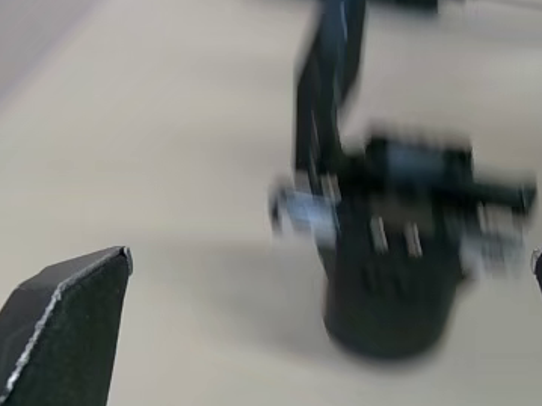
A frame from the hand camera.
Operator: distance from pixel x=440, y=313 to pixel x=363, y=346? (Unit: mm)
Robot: Straight line: 28 mm.
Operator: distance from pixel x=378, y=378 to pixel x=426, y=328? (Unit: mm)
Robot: Straight line: 23 mm.
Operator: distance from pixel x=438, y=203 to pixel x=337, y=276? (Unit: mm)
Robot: Straight line: 41 mm.
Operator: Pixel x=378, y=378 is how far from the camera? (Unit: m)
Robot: 0.190 m.
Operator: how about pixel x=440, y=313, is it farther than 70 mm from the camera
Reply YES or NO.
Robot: YES
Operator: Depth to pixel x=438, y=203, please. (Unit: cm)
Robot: Approximately 16.3 cm.
